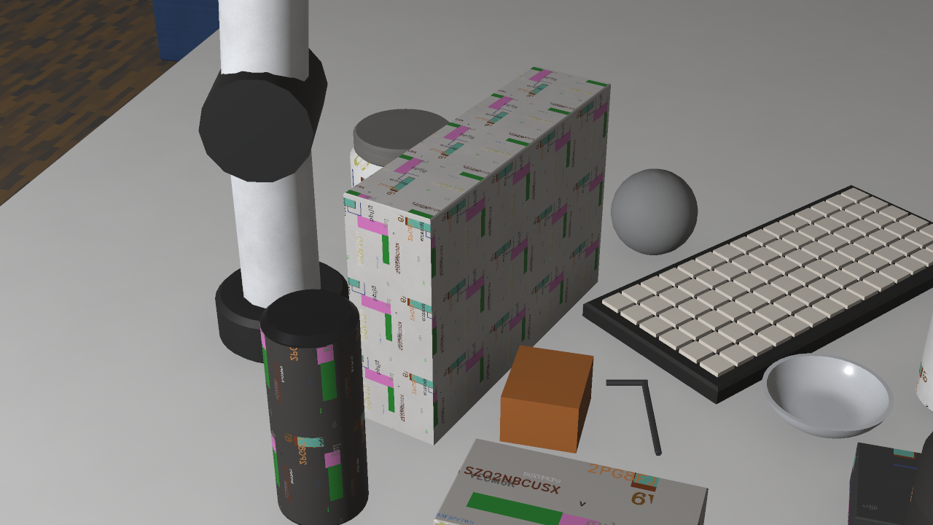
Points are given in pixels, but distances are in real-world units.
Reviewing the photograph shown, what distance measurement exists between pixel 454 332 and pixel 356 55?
25.08 inches

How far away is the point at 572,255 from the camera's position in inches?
34.97

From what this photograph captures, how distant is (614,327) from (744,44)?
59.2cm

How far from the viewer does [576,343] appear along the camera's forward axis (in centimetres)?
87.7

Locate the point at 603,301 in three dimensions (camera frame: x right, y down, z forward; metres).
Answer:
(0.098, 0.028, 0.893)

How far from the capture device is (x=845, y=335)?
0.887 meters

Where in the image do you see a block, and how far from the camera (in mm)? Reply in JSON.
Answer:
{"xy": [546, 399], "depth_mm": 766}

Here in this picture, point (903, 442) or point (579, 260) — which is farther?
point (579, 260)

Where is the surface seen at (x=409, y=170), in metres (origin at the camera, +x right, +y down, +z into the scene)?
(-0.034, -0.055, 0.749)

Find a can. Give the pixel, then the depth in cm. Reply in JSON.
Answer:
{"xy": [315, 406], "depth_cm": 66.9}

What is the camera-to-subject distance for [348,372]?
0.670 m

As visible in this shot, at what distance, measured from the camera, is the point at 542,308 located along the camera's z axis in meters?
0.869

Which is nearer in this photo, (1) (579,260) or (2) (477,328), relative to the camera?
(2) (477,328)

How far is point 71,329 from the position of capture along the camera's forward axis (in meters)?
0.892

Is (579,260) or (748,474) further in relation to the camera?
(579,260)

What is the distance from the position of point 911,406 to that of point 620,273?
238 millimetres

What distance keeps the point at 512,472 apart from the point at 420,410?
14.0 centimetres

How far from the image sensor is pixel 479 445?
66.2cm

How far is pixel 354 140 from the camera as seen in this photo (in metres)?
0.890
